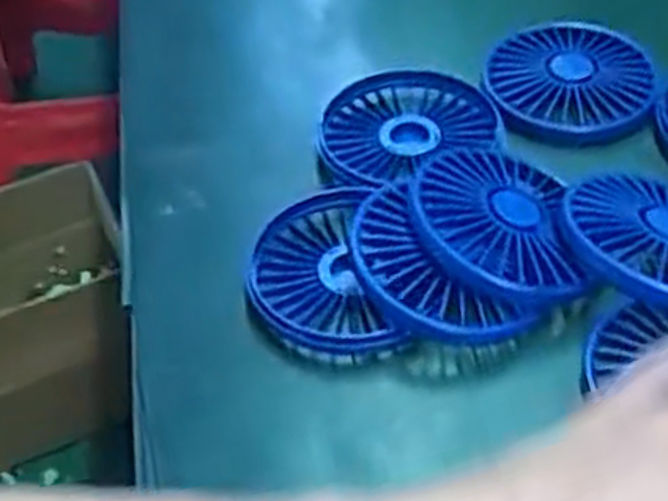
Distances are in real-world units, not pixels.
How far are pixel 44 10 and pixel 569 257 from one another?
1359mm

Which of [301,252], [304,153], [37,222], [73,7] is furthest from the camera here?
[73,7]

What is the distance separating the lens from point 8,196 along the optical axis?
1.189m

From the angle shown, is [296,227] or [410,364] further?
[296,227]

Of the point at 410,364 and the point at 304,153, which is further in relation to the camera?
the point at 304,153

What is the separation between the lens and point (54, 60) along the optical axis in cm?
169.3

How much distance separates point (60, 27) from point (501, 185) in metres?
1.335

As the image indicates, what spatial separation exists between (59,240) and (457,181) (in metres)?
0.904

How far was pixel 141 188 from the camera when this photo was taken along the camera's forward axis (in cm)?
48.2

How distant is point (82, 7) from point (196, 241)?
4.018 feet

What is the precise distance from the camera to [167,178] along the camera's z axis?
483 millimetres

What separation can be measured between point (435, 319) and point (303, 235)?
0.087 meters

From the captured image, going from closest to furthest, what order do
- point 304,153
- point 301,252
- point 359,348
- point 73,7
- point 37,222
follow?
point 359,348 → point 301,252 → point 304,153 → point 37,222 → point 73,7

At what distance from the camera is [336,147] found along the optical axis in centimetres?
49.2

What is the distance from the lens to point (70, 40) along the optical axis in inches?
64.33

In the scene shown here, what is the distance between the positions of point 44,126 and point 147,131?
3.066ft

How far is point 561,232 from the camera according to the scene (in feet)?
1.359

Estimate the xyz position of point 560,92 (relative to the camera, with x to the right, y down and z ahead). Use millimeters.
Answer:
(114, -80, 503)

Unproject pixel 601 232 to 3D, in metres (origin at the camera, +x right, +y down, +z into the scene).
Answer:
(0.112, -0.008, 0.418)

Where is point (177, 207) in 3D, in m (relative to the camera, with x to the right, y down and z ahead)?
(-0.073, -0.020, 0.471)

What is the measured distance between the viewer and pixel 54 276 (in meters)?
1.271

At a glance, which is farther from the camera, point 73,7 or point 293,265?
point 73,7

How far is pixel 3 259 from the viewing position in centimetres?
123.5
